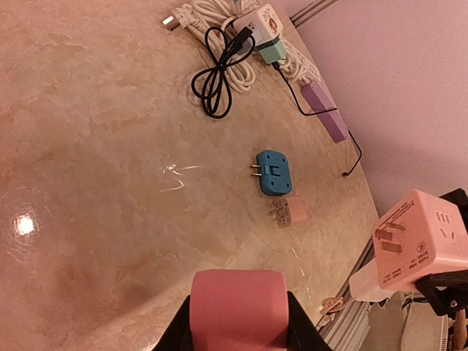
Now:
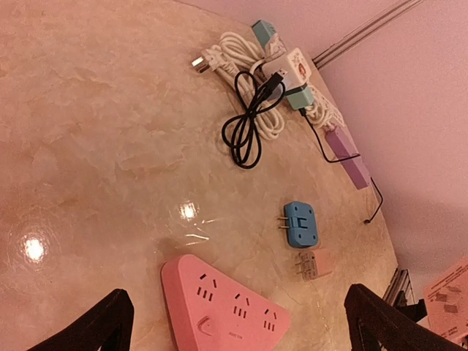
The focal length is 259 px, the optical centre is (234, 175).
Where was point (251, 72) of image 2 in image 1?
[223, 28]
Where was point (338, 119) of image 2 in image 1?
[314, 74]
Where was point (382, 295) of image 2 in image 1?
[362, 248]
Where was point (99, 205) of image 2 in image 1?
[75, 157]
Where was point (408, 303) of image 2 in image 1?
hidden
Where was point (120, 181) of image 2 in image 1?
[94, 134]
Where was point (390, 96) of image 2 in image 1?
[369, 53]
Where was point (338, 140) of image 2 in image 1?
[313, 93]
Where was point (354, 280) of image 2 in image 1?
[332, 230]
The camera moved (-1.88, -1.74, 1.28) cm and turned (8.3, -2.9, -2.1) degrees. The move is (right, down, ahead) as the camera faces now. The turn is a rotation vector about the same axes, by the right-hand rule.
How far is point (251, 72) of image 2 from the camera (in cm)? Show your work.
Same point in image 1: (223, 28)
Lens distortion: too large to triangulate
Depth by eye ~ 39.6 cm
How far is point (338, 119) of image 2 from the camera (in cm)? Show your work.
Same point in image 1: (314, 74)
Lens distortion: too large to triangulate
Depth by eye ~ 56.5 cm
